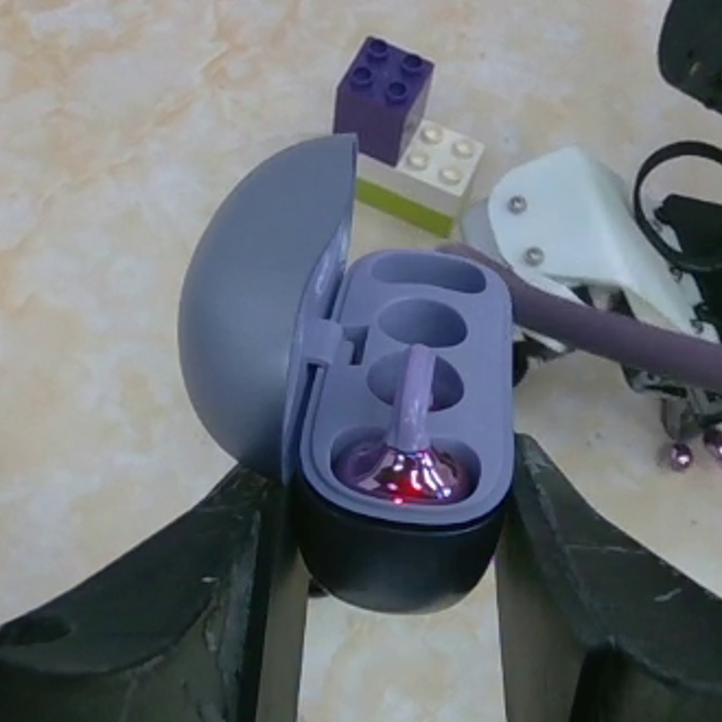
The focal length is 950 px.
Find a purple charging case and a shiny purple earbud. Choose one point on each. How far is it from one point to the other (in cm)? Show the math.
Purple charging case: at (303, 329), depth ≈ 12.1 cm
Shiny purple earbud: at (392, 467), depth ≈ 11.3 cm
Gap in the image plane ≈ 2.0 cm
Depth gap = 12.1 - 11.3 = 0.8 cm
Total distance = √(gap in the image plane² + depth gap²) = √(2.0² + 0.8²) = 2.2 cm
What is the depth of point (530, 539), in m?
0.10
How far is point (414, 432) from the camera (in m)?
0.11
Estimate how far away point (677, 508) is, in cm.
41.3
